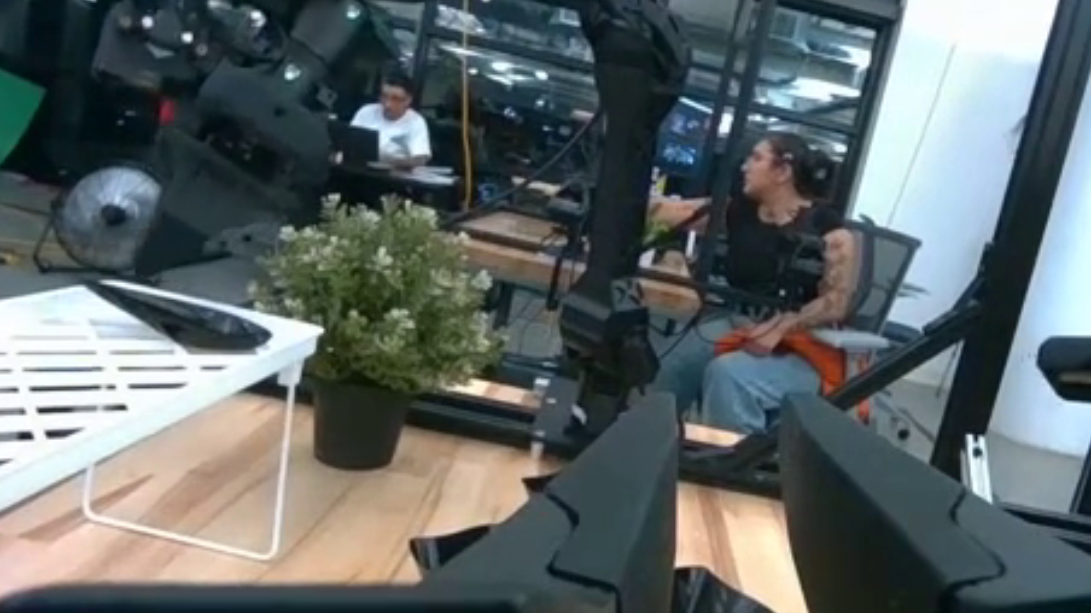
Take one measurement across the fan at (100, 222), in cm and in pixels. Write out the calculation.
Real size ≈ 48.8 cm
Edges: (80, 265), (128, 165)
Size in the image = √((128 − 80)² + (265 − 165)²) = 111 px
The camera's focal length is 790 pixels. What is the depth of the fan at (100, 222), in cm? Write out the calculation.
Distance = focal length × real size / size in the image = 790 × 48.8 / 111 = 347.3 cm
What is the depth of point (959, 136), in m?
3.81
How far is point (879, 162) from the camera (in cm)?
390.2
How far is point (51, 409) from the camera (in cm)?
31.7
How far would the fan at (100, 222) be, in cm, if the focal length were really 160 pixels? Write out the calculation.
Distance = focal length × real size / size in the image = 160 × 48.8 / 111 = 70.3 cm
